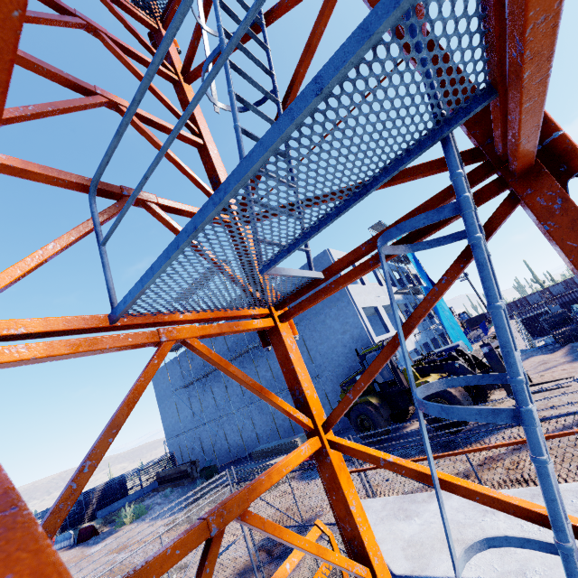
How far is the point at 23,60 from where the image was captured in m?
2.38

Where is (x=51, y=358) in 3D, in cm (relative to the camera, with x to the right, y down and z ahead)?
(-128, 38, 156)

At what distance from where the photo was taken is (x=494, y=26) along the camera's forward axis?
0.92m

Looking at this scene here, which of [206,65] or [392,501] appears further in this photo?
[392,501]

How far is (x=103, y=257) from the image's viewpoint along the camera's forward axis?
1956 mm

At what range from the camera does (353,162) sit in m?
1.35

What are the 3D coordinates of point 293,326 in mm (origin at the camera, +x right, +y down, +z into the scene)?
(45, 416, 3207)

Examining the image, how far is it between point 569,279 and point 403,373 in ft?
214

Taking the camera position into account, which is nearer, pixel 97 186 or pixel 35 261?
pixel 35 261

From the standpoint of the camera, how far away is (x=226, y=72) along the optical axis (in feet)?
7.66

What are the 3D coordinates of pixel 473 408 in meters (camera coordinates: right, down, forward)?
(0.83, 0.54, 1.30)

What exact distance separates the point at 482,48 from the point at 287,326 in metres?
2.49

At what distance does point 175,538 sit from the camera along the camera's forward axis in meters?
1.58

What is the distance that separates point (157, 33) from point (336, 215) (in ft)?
16.6

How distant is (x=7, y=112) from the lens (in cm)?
204

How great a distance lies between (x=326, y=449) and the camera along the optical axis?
260 cm

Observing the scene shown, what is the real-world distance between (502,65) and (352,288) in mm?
19634

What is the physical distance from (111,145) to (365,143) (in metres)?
1.65

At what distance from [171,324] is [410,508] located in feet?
11.2

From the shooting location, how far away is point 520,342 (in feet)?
81.9

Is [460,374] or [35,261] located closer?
[35,261]

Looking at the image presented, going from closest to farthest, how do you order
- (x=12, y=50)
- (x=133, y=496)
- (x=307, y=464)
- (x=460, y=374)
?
1. (x=12, y=50)
2. (x=460, y=374)
3. (x=307, y=464)
4. (x=133, y=496)

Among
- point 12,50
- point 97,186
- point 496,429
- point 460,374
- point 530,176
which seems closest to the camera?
point 12,50
